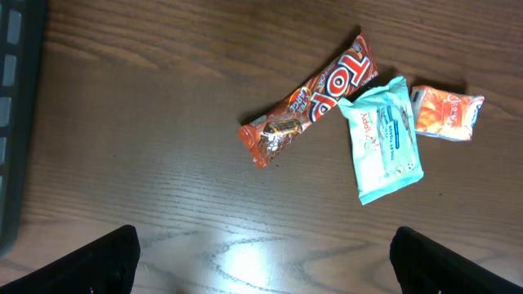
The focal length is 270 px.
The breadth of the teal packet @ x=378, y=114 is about 6.9 cm.
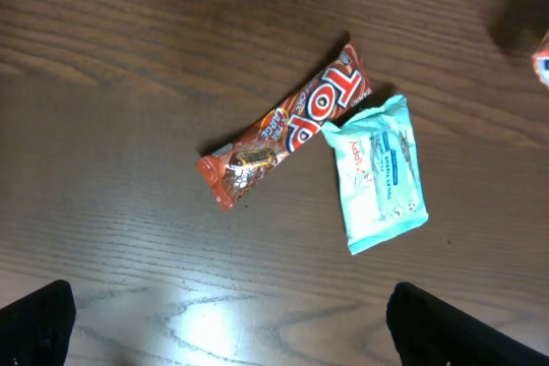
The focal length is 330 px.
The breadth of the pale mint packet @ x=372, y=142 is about 7.0 cm.
